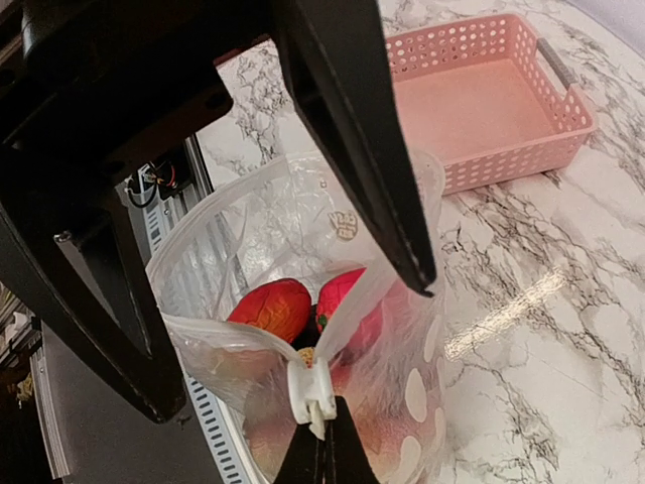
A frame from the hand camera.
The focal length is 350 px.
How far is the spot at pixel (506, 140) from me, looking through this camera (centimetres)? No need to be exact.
about 37 centimetres
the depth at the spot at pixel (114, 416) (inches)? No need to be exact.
about 17 inches
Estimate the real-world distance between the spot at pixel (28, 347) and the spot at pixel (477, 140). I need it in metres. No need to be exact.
about 0.94 metres
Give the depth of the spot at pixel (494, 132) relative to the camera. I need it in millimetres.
about 378 millimetres
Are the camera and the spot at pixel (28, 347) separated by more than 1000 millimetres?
nope
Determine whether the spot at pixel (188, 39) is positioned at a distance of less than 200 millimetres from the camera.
yep
